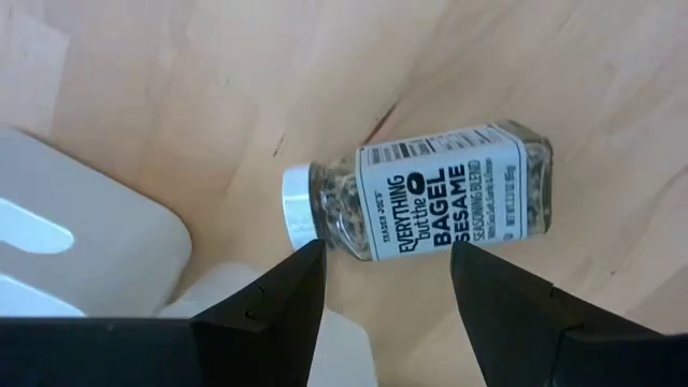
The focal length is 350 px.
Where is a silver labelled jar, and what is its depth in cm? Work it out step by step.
Pixel: (421, 192)
Opposite edges: (285, 214), (551, 174)
Span in the image = √((551 - 285)² + (214 - 174)²) = 269 px
Real span ≈ 10.1 cm
Depth = focal length · real span / span in the image = 350 · 10.1 / 269 = 13.1 cm
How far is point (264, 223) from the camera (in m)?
0.194
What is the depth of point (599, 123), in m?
0.163
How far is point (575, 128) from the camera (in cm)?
16.5
